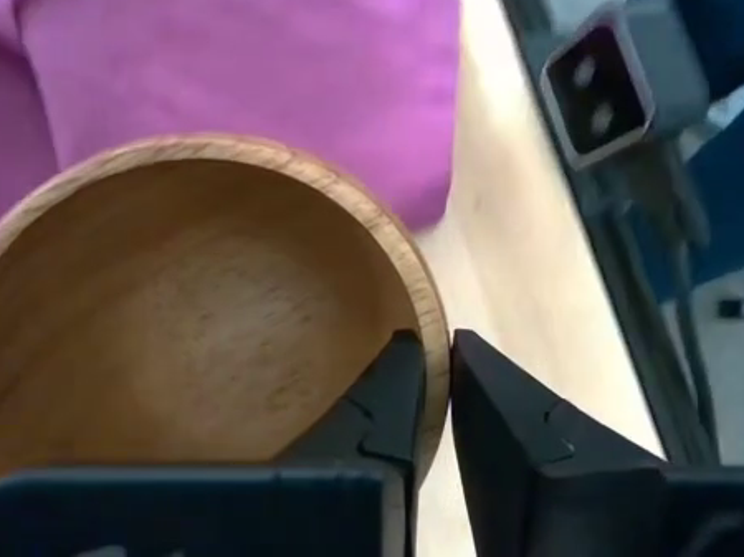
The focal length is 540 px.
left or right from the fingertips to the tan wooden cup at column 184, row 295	left
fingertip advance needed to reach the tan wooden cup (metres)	0.02
